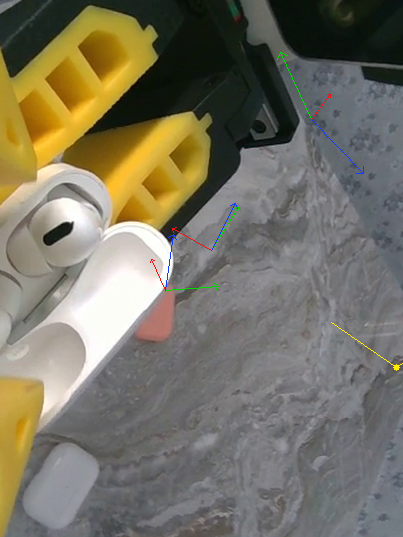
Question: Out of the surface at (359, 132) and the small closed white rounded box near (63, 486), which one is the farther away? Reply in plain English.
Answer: Of the surface at (359, 132) and the small closed white rounded box near (63, 486), the one farther from the camera is the surface at (359, 132).

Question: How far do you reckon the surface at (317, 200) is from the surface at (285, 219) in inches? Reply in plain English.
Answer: The distance separating the surface at (317, 200) and the surface at (285, 219) is roughly 3 in.

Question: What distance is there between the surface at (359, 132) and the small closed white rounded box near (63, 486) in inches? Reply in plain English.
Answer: As the crow flies, the surface at (359, 132) to the small closed white rounded box near (63, 486) is 25 in.

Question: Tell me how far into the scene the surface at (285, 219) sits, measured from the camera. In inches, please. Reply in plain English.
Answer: From the viewpoint of this photo, the surface at (285, 219) is 24 in away.

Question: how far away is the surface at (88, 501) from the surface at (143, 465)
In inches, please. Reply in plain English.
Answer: From the surface at (143, 465) to the surface at (88, 501) it is 2 in.

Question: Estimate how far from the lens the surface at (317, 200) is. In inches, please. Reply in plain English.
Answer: From where the picture was taken, the surface at (317, 200) is about 26 in away.

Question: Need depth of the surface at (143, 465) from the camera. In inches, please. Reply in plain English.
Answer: The range from the camera to the surface at (143, 465) is 16 in.

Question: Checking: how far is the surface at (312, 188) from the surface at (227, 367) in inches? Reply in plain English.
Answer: The surface at (312, 188) and the surface at (227, 367) are 12 in apart.

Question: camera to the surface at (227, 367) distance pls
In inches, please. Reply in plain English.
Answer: The surface at (227, 367) sits 19 in from the camera.

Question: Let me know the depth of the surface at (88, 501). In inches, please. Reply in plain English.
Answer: The camera sees the surface at (88, 501) at a depth of 15 in.

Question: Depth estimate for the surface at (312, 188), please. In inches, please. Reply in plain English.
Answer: The distance between the lens and the surface at (312, 188) is 26 in.

